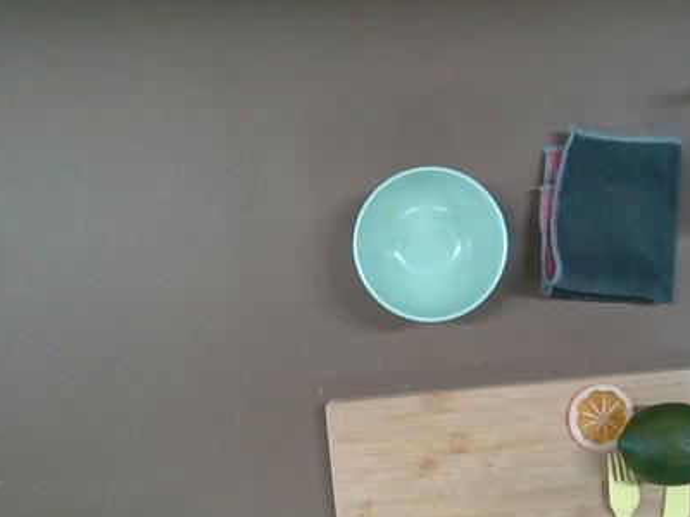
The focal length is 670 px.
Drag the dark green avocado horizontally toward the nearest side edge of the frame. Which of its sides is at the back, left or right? Left.
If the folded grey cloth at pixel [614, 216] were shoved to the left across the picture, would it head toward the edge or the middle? The middle.
